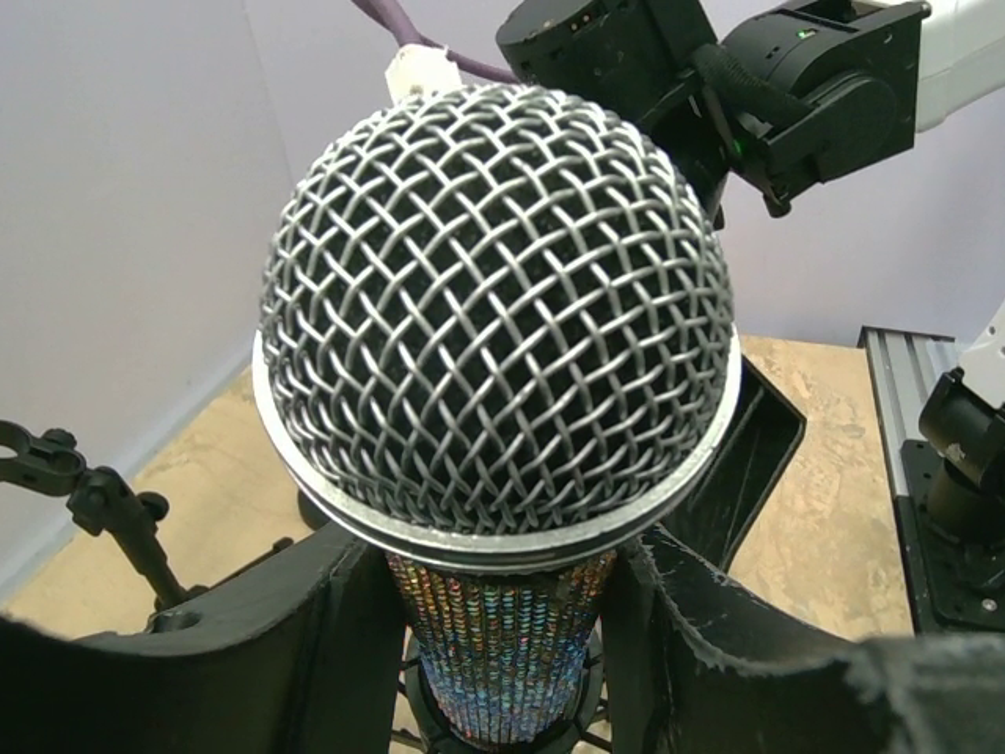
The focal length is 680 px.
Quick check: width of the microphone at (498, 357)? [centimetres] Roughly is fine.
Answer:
roughly 5 centimetres
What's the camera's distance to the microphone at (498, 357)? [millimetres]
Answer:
66 millimetres.
